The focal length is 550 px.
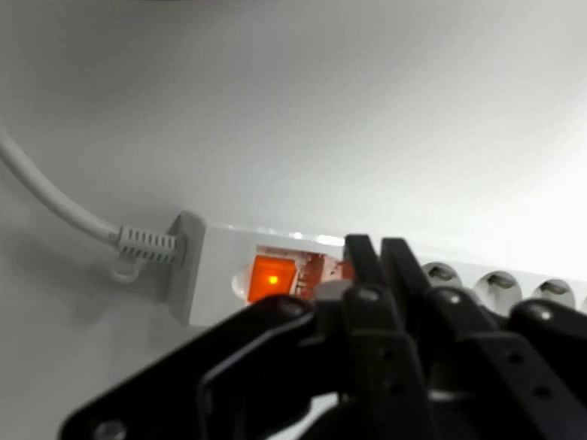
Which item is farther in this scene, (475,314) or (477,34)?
(477,34)

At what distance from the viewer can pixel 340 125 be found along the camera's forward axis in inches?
11.54

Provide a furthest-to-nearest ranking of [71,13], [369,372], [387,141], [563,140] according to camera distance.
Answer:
[563,140]
[387,141]
[71,13]
[369,372]

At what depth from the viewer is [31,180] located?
0.771ft

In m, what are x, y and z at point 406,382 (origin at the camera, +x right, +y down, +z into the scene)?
(0.018, 0.027, 0.091)

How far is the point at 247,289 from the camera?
244 mm

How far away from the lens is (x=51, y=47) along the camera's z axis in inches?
9.13

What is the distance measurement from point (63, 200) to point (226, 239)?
0.243 ft

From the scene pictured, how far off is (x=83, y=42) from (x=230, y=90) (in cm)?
6.9

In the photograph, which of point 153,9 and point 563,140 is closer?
point 153,9

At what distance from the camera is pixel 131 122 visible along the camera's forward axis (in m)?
0.250

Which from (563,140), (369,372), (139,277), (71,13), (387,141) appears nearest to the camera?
(369,372)

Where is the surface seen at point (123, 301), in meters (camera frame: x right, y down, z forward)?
(-0.081, 0.038, 0.259)

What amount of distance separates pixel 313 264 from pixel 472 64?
6.34 inches

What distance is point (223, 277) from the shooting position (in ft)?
0.789

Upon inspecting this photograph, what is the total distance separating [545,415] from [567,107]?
1.064ft

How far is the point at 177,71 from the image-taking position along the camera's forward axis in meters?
0.255

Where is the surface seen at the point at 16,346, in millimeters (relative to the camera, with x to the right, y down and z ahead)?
(-124, 56, 244)

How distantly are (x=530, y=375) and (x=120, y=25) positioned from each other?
21.9cm

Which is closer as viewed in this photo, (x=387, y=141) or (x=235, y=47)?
(x=235, y=47)

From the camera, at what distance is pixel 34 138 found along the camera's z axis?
0.767 ft

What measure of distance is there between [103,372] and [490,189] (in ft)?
0.797

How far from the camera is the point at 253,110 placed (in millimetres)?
273
